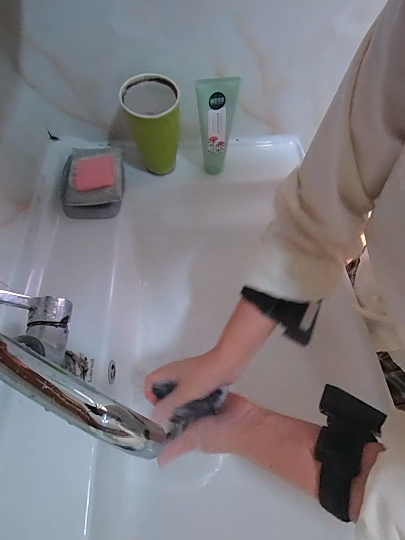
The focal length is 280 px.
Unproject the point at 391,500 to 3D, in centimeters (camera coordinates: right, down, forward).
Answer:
(13.2, 16.1, 19.3)

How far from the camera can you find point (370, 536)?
194 millimetres

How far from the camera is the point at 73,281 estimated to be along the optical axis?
17.47 inches

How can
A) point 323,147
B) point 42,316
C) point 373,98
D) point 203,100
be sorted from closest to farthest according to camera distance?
point 373,98 → point 323,147 → point 42,316 → point 203,100

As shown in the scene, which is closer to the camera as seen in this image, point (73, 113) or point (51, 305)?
point (51, 305)

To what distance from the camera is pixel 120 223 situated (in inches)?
17.94

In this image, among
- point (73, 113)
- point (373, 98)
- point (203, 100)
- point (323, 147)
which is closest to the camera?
point (373, 98)

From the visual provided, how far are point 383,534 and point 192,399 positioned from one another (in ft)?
0.634

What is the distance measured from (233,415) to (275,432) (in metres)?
0.048

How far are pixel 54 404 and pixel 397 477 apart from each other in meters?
0.239

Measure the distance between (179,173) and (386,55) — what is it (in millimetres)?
342

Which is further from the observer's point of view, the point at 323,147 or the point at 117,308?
the point at 117,308

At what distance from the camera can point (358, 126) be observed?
0.208 m

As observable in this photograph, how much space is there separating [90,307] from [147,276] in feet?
0.359

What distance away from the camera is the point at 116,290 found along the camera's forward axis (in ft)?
1.578

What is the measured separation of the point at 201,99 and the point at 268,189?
19.4 centimetres

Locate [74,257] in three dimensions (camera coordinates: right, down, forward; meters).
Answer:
(-0.203, -0.021, 0.436)

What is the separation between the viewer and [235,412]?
0.303 metres

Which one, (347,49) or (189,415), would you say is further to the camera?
(347,49)

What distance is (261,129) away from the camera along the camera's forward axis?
1.622 ft

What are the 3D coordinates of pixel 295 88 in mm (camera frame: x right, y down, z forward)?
(148, -290, 438)

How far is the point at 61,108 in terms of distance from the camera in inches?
16.93

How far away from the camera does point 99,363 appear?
1.470ft
